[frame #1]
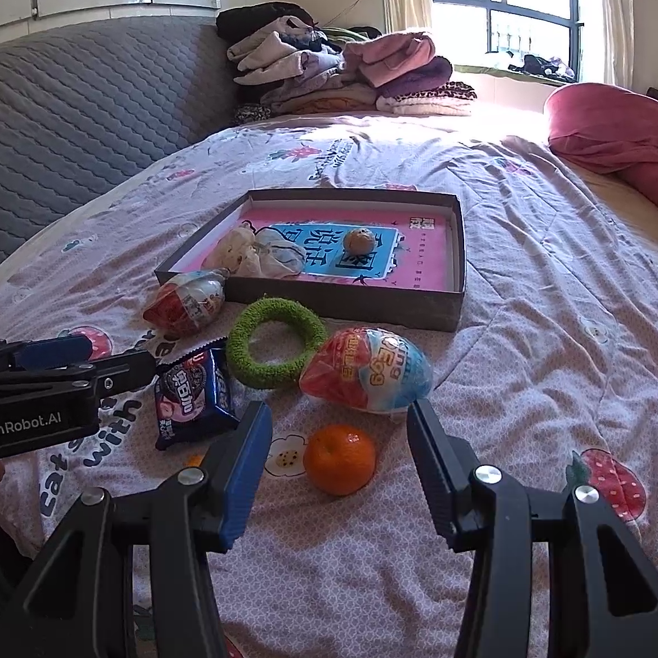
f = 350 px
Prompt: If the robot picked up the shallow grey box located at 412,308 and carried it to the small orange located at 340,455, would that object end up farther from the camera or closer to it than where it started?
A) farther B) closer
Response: B

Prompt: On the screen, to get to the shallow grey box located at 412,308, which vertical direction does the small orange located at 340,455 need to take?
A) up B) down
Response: A

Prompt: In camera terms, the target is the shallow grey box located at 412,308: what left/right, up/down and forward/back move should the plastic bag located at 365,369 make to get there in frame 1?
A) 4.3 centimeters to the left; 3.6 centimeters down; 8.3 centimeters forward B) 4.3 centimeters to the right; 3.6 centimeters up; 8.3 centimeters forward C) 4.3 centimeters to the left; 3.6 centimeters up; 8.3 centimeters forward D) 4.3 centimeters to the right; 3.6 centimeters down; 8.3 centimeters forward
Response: B

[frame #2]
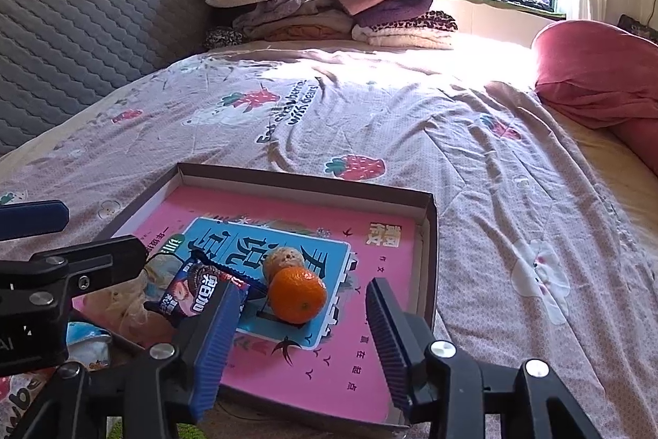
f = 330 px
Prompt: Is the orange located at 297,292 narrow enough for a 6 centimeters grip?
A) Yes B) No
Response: A

